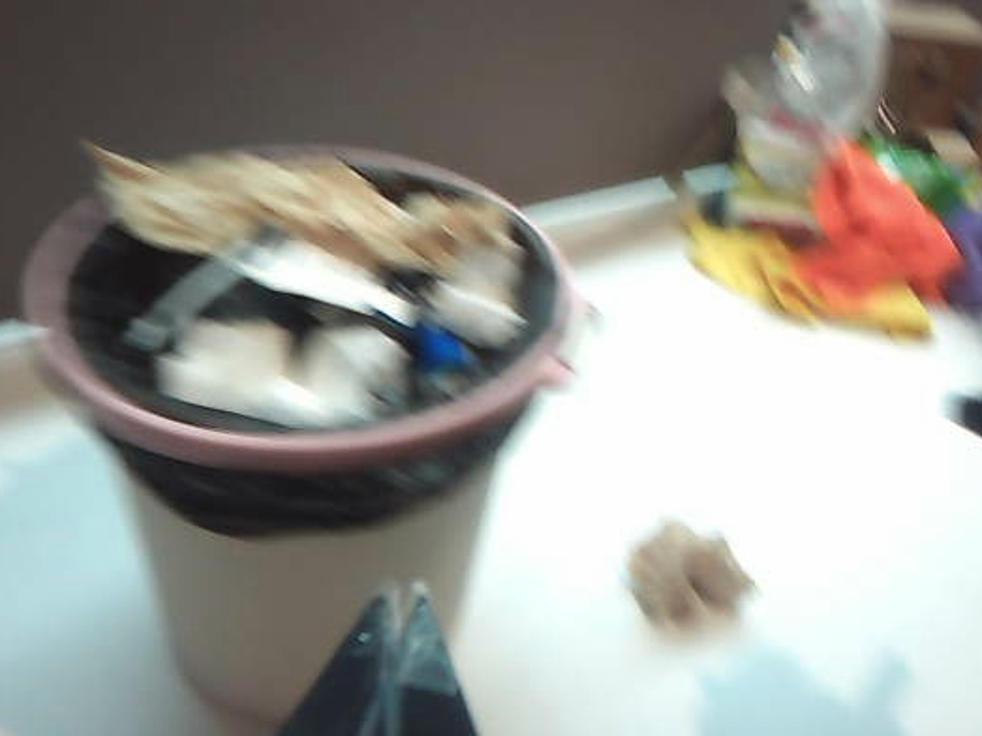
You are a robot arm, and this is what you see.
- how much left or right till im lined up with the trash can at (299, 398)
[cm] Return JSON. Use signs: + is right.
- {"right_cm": -7.7}
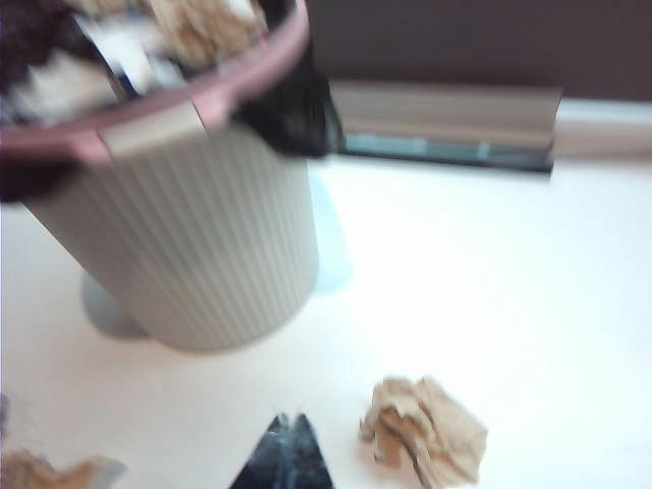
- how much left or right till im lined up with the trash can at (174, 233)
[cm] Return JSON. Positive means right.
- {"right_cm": -9.4}
